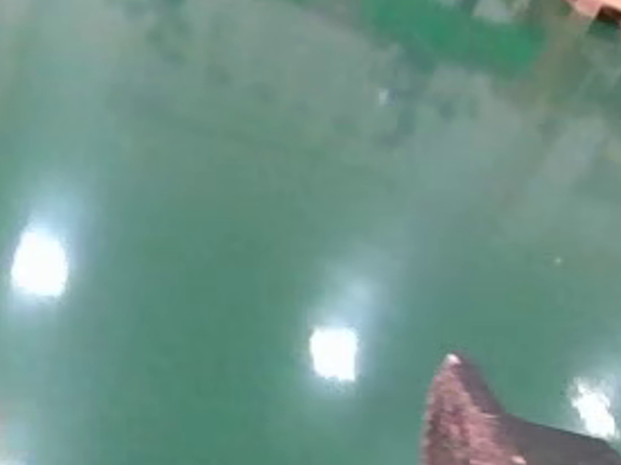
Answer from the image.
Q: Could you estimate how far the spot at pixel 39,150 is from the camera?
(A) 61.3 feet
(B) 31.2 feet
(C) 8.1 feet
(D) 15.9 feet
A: (C)
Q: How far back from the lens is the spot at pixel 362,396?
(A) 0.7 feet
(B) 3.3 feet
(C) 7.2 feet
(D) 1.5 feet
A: (C)
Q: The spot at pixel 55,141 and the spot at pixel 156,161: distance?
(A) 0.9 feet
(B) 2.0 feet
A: (A)
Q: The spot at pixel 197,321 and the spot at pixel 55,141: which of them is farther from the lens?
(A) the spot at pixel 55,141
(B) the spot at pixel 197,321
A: (A)
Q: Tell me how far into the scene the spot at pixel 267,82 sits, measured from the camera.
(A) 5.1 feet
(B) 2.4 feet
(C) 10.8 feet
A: (C)
